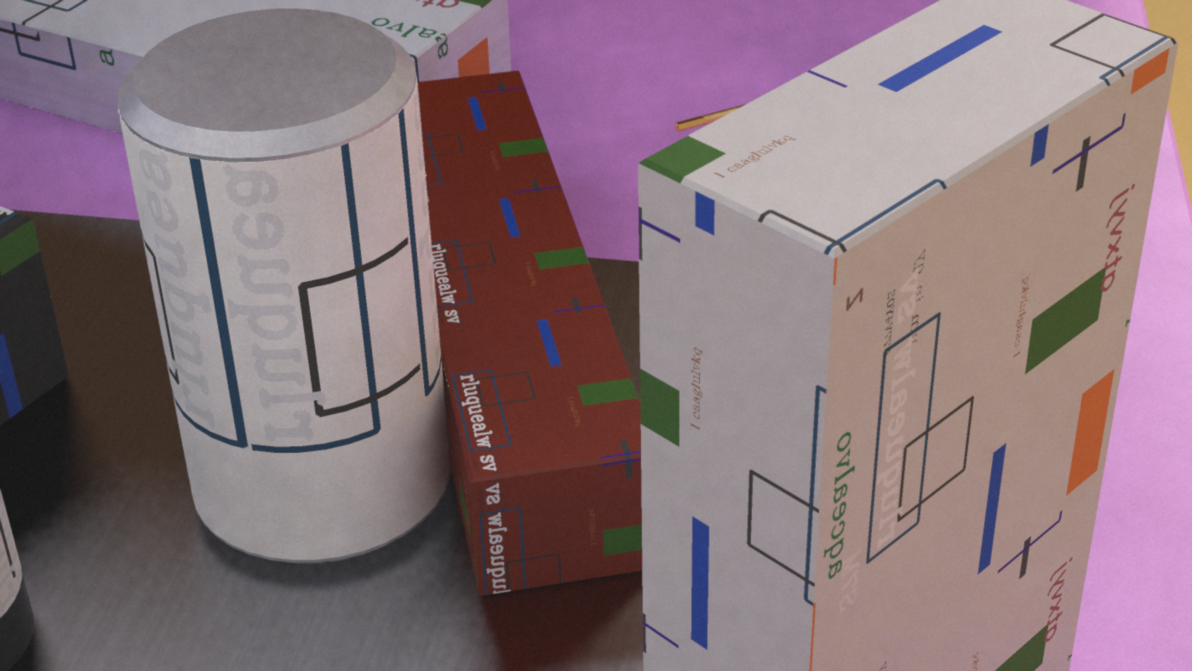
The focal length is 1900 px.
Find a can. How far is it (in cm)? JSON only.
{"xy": [293, 278], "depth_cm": 41.5}
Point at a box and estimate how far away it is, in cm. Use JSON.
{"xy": [524, 350], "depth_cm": 47.6}
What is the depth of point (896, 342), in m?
0.28
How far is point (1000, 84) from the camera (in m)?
0.30
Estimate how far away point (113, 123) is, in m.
0.64
